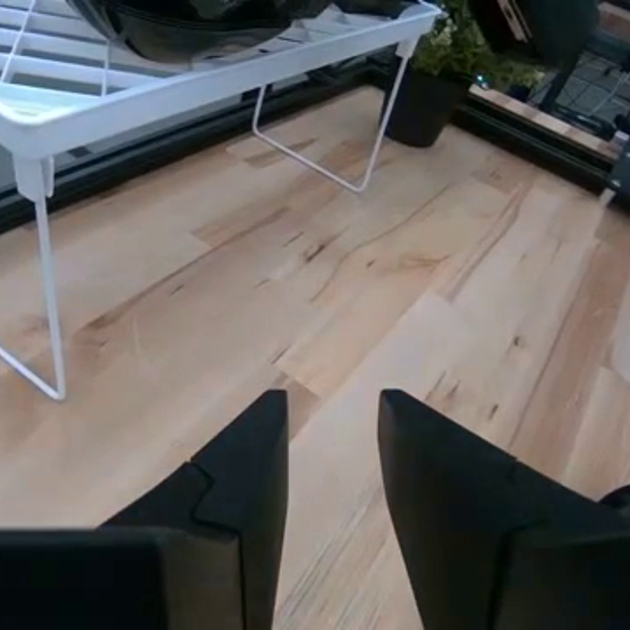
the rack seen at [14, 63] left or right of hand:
left
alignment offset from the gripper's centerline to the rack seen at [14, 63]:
4.5 in to the left, then 2.9 in up
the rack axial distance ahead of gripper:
5.5 in
